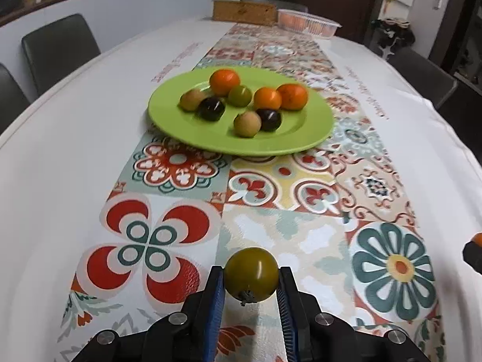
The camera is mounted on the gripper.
The span of the green tomato from edge to edge is 2.6 cm.
The green tomato sits 10.9 cm from the camera.
The depth at the green plate is 22.0 cm.
The straight-line distance between the wooden box at column 244, row 10 and the green tomato at column 250, row 275 is 100.2 cm.
